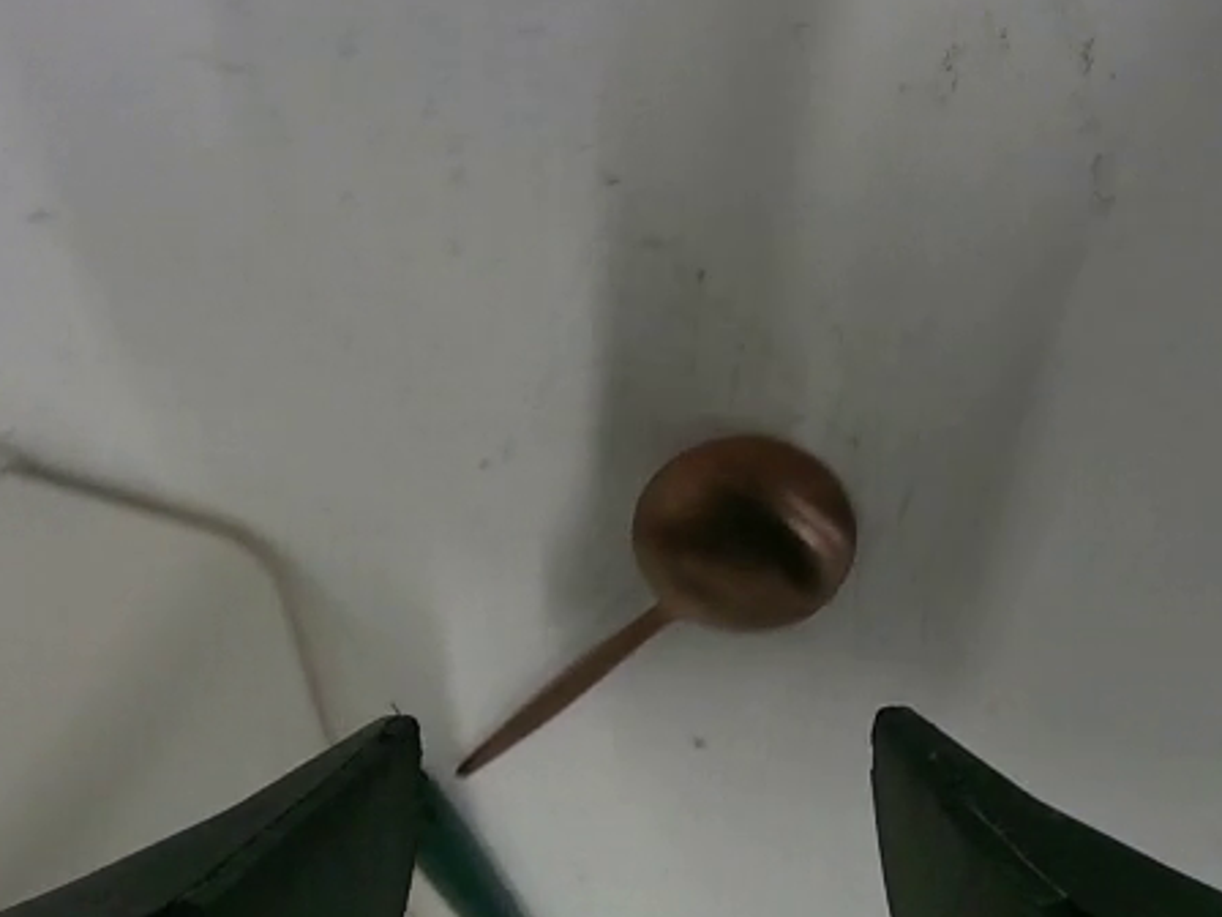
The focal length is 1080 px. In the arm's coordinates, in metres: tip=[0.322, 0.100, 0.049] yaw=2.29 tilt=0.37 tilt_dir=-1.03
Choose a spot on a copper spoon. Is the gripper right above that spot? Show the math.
Copper spoon: pixel (743, 528)
Spot straight below the gripper: (694, 634)
Error right in the image ≈ 0.007 m
Error up in the image ≈ 0.023 m
Image right, in the arm's axes = (cos(yaw), sin(yaw)) = (cos(2.29), sin(2.29)) = (-0.659, 0.752)
Image up, in the arm's axes = (-sin(yaw), cos(yaw)) = (-0.752, -0.659)
Move = error right × image right + error up × image up = 0.007 × (-0.659, 0.752) + 0.023 × (-0.752, -0.659) = (-0.022, -0.010) m
Target = tip + move = (0.322, 0.100) + (-0.022, -0.010) = (0.300, 0.090) m
Distance to move = √((-0.022)² + (-0.010)²) = 0.024 m
Lined up (within 0.02 m)? 0.024 ≥ 0.02, so no
